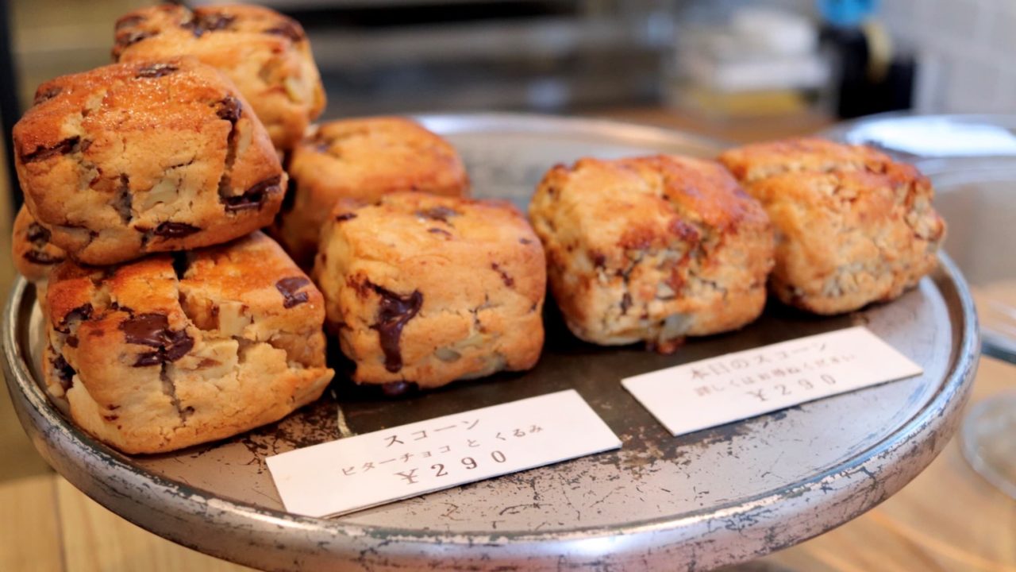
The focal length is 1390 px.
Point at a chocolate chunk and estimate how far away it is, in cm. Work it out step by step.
Pixel: (394, 322)
Endpoints: (389, 370), (398, 294)
Apparent size = sqrt((398 - 389)^2 + (370 - 294)^2) = 77 px
Actual size ≈ 2.0 cm
Distance = focal length * actual size / apparent size = 1390 * 2.0 / 77 = 36.1 cm
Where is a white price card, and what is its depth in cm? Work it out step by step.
Pixel: (438, 454)
Endpoints: (276, 488), (602, 420)
Apparent size = sqrt((602 - 276)^2 + (488 - 420)^2) = 333 px
Actual size ≈ 8.4 cm
Distance = focal length * actual size / apparent size = 1390 * 8.4 / 333 = 35.1 cm
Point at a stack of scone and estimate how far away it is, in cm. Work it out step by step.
Pixel: (171, 235)
Endpoints: (169, 449), (171, 9)
Apparent size = sqrt((171 - 169)^2 + (449 - 9)^2) = 440 px
Actual size ≈ 11.1 cm
Distance = focal length * actual size / apparent size = 1390 * 11.1 / 440 = 35.1 cm
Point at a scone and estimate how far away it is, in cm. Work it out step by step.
Pixel: (185, 344)
Endpoints: (43, 362), (321, 326)
Apparent size = sqrt((321 - 43)^2 + (362 - 326)^2) = 280 px
Actual size ≈ 7.0 cm
Distance = focal length * actual size / apparent size = 1390 * 7.0 / 280 = 34.8 cm
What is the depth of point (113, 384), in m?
0.333
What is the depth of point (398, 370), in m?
0.372
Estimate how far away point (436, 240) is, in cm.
37.6
